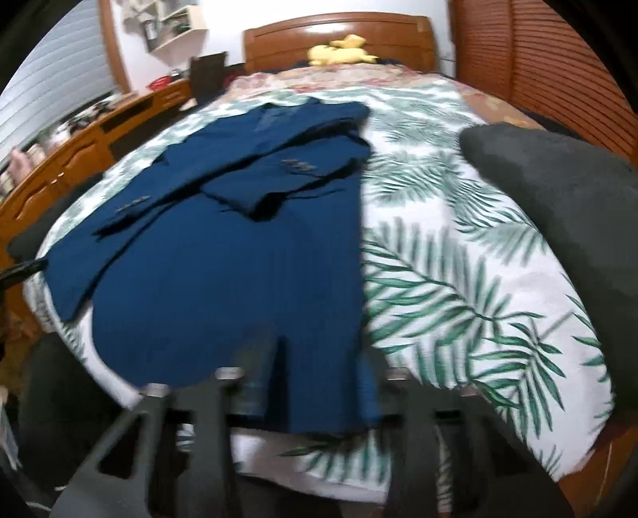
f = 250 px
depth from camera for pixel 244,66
Roughly 145.4 centimetres

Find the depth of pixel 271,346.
Roughly 9.9 centimetres

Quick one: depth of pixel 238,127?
Roughly 49.7 centimetres

